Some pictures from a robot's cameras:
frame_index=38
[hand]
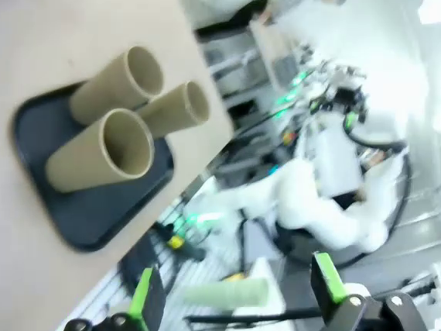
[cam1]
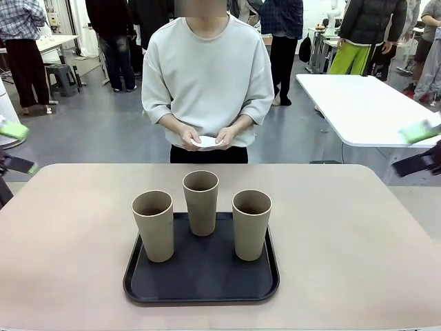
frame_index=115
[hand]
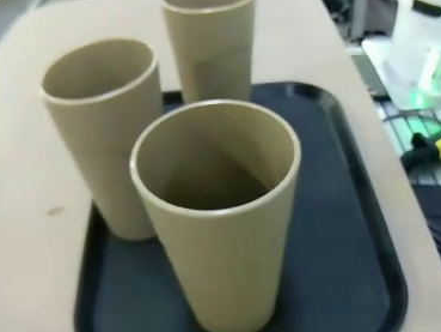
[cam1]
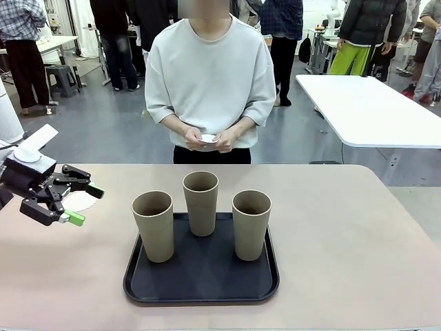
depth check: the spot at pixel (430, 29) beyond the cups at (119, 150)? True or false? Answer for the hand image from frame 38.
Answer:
true
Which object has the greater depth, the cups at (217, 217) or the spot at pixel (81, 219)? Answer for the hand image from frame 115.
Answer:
the spot at pixel (81, 219)
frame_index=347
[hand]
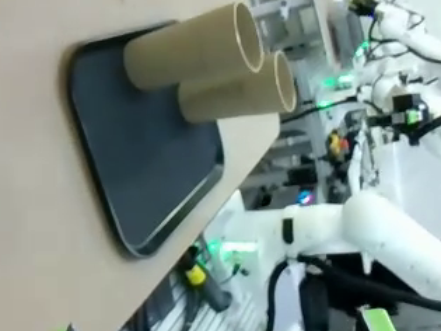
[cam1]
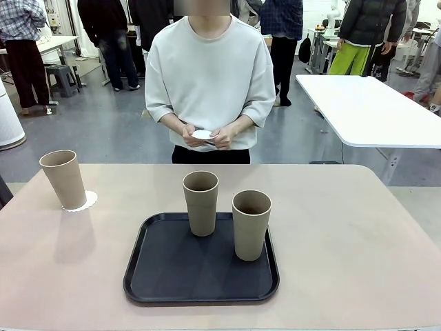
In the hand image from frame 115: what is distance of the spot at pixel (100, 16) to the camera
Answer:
0.75 m
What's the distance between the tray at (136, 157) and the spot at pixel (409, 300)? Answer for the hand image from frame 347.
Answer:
0.62 m
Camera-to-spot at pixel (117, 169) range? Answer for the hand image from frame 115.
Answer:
0.31 m
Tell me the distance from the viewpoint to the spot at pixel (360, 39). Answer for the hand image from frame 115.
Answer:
2.23 m
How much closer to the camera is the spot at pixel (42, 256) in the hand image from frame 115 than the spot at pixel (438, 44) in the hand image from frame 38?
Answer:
1.70 m
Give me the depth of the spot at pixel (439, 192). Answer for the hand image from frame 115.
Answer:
0.56 m
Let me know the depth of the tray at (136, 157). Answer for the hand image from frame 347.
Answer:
0.62 m
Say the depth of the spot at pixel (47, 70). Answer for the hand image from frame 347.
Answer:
0.49 m
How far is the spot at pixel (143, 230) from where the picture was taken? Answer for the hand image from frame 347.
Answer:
0.61 m
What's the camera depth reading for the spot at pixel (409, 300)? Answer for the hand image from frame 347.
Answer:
0.93 m
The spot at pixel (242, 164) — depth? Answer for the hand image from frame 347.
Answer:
0.96 m
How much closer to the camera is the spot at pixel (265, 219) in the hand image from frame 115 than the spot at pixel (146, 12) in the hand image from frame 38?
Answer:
0.49 m
